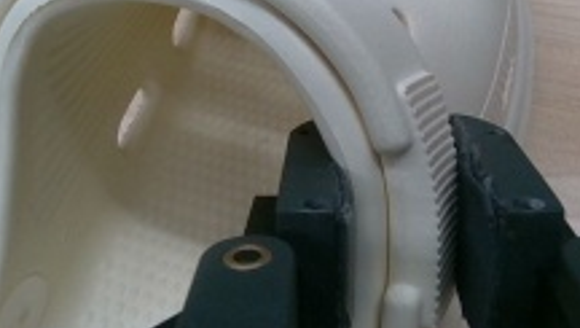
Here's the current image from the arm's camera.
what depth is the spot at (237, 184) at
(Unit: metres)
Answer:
0.170 metres.
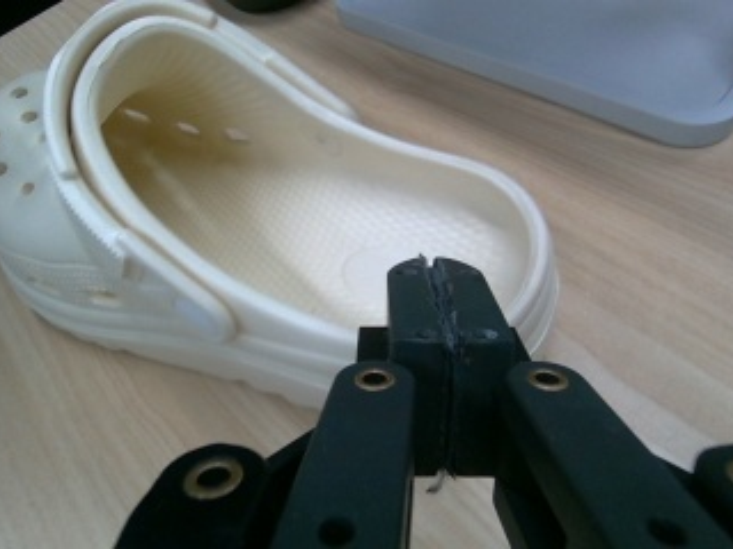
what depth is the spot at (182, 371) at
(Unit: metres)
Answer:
0.203 metres.
